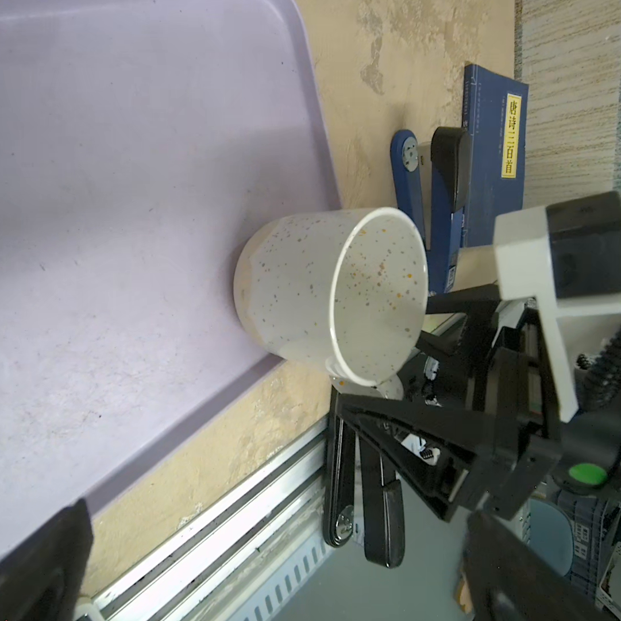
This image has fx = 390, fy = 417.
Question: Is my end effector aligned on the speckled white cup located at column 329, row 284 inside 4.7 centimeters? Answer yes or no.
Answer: yes

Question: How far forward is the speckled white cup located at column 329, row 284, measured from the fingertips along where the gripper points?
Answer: ~0.108 meters

